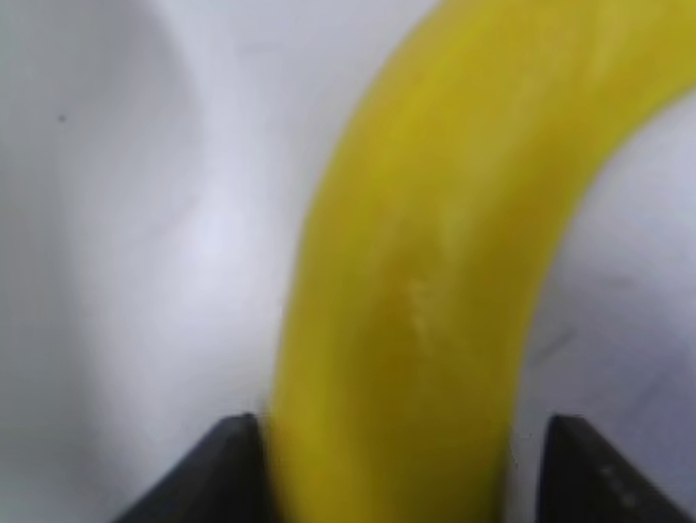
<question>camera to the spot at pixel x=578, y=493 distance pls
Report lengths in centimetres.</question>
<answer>9.6 cm.</answer>
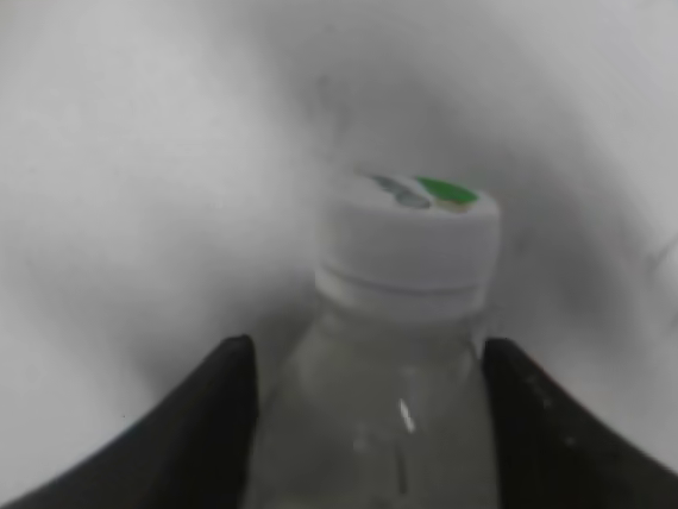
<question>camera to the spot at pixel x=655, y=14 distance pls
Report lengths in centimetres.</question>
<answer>12.2 cm.</answer>
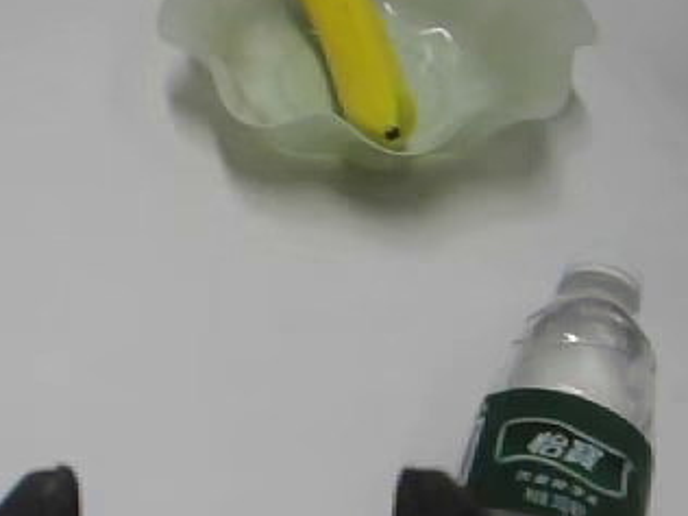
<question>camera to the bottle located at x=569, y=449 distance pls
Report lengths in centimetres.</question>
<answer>36.4 cm.</answer>
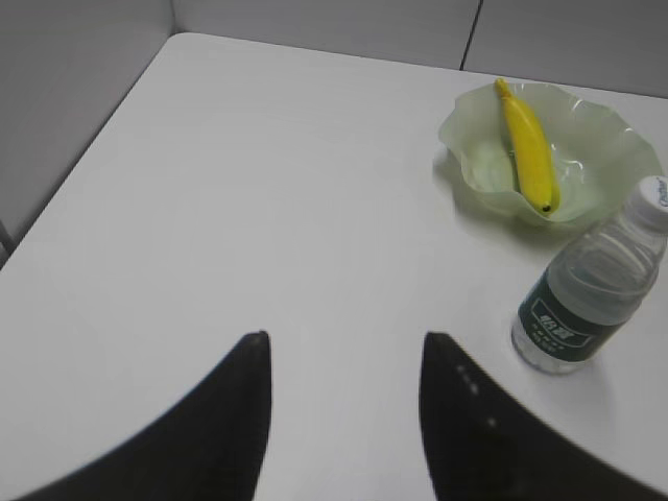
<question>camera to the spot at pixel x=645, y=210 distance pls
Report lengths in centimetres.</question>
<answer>28.6 cm.</answer>
